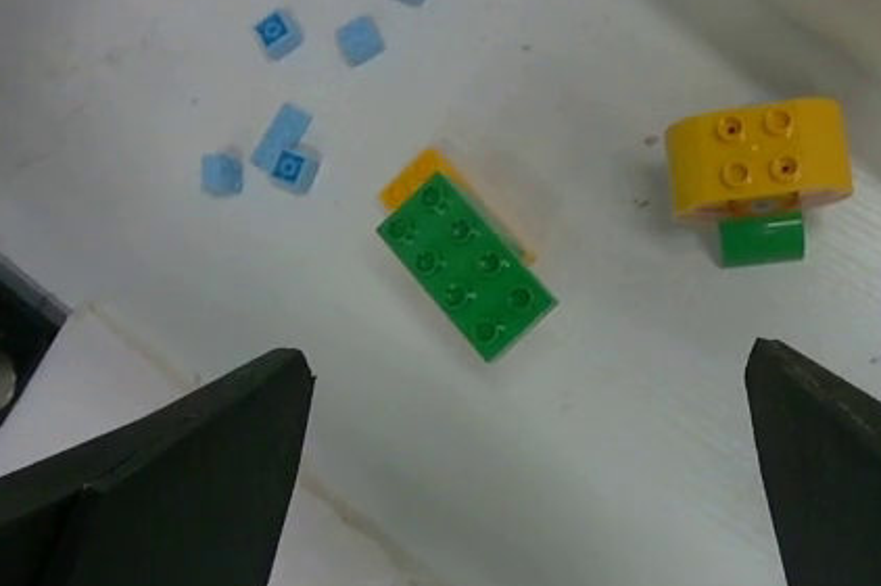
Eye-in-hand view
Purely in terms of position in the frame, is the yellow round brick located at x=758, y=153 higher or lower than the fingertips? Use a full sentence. In the frame, the yellow round brick located at x=758, y=153 appears higher than the fingertips.
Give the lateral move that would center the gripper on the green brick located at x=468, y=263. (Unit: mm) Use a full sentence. Measured left/right from the fingertips, the green brick located at x=468, y=263 sits 24 mm left.
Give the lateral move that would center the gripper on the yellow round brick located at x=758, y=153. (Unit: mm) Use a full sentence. Measured left/right from the fingertips, the yellow round brick located at x=758, y=153 sits 74 mm right.
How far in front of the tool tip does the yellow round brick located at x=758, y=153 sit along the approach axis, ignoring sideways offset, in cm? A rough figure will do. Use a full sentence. The forward offset of the yellow round brick located at x=758, y=153 from the gripper's fingertips along the tool axis is 12 cm.
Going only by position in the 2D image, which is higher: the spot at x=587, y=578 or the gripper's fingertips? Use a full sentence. The gripper's fingertips are higher in the 2D image.
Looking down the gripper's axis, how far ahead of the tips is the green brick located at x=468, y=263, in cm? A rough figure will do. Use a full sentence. Ignoring sideways offset, the green brick located at x=468, y=263 is ahead of the fingertips along the gripper's axis by 10 cm.
